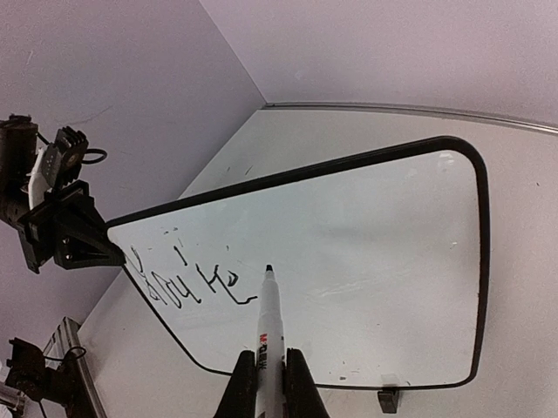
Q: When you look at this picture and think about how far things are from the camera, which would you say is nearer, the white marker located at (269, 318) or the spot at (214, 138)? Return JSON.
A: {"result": "white marker located at (269, 318)"}
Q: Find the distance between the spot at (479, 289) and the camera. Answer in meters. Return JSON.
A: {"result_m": 0.145}
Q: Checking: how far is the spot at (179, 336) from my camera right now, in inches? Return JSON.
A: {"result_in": 11.9}
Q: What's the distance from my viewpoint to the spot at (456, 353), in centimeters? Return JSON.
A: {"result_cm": 17.5}
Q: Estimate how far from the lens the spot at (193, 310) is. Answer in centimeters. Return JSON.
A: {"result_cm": 26.1}
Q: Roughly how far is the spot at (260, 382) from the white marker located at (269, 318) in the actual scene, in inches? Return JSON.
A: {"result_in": 1.3}
